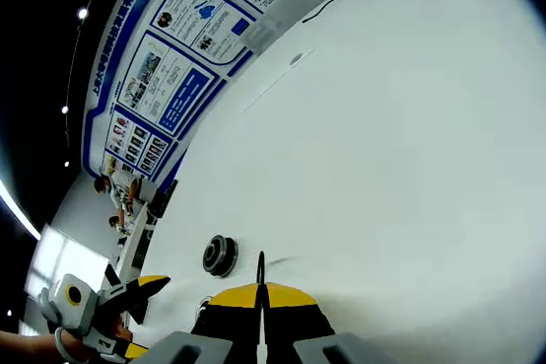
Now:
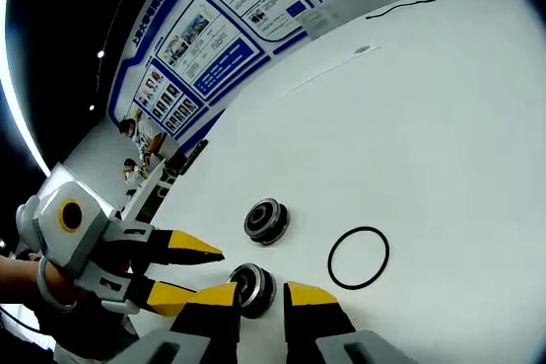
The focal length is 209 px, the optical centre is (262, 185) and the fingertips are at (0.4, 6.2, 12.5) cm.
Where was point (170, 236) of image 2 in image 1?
[138, 281]
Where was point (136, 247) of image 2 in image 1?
[121, 298]
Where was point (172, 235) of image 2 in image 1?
[139, 281]
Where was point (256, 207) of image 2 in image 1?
[208, 245]
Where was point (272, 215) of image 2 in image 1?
[220, 250]
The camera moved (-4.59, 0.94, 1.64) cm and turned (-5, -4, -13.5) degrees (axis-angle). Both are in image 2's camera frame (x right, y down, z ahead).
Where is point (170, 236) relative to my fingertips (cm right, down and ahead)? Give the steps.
Same point in image 1: (138, 281)
Lens distortion: too large to triangulate
Estimated depth ≈ 16.3 cm
Right of the camera ≈ -7.8 cm
Down from the camera ≈ 4.3 cm
Offset = (right, down, depth) - fingertips = (-7.8, 4.3, 16.3) - (0.4, 6.2, 12.5) = (-8.2, -1.9, 3.8) cm
Is that point where the fingertips would close? no
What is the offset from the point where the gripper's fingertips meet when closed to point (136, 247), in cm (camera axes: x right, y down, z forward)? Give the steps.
Same point in image 1: (121, 298)
Lens distortion: too large to triangulate
Estimated depth ≈ 15.8 cm
Right of the camera ≈ -11.3 cm
Down from the camera ≈ 5.5 cm
Offset = (right, down, depth) - fingertips = (-11.3, 5.5, 15.8) - (0.4, 6.2, 12.5) = (-11.7, -0.7, 3.3) cm
Is that point where the fingertips would close? no
